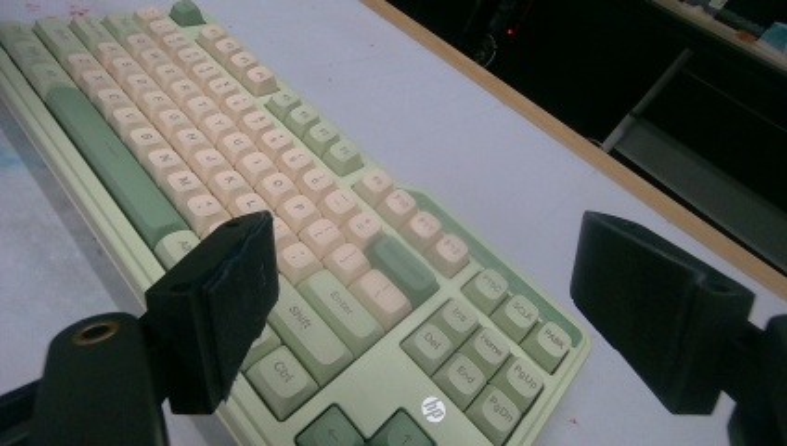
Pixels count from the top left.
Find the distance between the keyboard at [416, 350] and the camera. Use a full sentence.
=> Along the camera's viewing axis, the keyboard at [416, 350] is 0.173 m out.
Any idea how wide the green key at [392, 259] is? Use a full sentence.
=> A gripper closing on the green key at [392, 259] needs an opening of about 0.016 m.
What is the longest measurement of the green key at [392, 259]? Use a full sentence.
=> Lengthwise, the green key at [392, 259] comes in at around 0.038 m.
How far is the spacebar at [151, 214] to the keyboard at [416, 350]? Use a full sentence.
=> Measured point to point, the spacebar at [151, 214] and the keyboard at [416, 350] are 0.132 m apart.
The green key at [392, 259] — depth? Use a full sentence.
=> The green key at [392, 259] lies at roughly 0.197 m from the camera.
